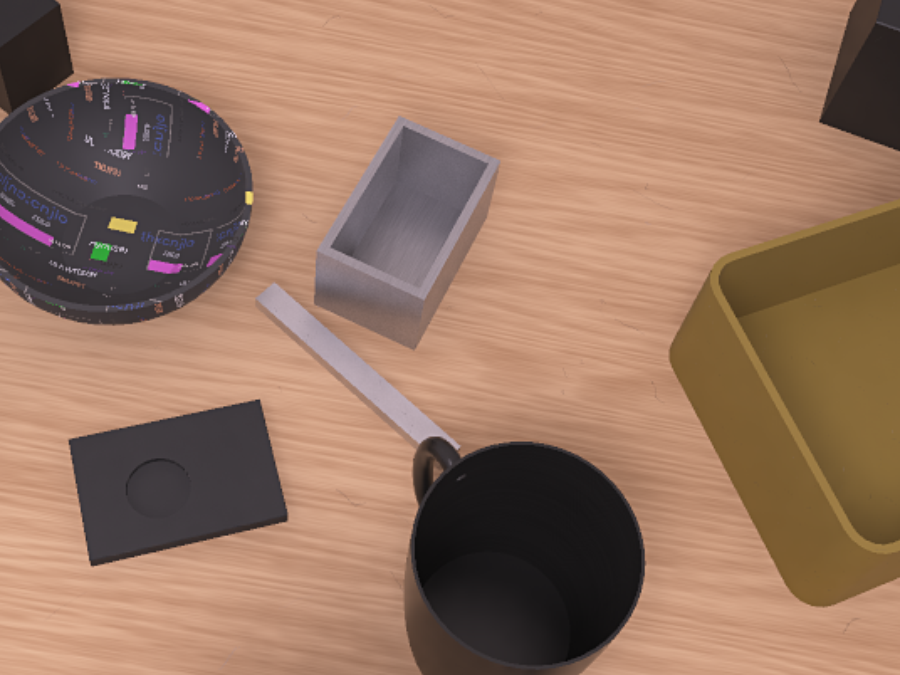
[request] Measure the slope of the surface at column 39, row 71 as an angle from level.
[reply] about 90 degrees
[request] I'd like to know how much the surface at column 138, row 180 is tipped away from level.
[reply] about 34 degrees
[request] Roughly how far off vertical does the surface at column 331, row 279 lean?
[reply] about 0 degrees
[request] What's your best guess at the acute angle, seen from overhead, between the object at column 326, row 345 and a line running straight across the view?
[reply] about 42 degrees
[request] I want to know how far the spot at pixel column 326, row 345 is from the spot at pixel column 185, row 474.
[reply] about 10.0 cm
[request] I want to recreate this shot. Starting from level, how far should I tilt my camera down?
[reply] about 62 degrees
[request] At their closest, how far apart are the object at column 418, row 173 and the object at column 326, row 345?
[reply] about 0.9 cm
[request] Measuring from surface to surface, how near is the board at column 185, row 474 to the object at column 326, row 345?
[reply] about 3.9 cm
